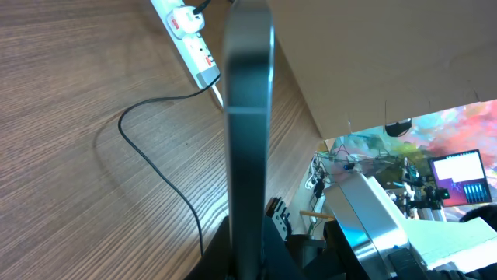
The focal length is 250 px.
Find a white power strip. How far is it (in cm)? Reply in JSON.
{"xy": [192, 47], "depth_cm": 49.1}
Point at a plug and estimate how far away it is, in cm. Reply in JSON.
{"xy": [187, 22], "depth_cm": 45.3}
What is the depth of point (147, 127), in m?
0.413
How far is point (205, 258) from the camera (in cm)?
6.3
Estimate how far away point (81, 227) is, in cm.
31.5
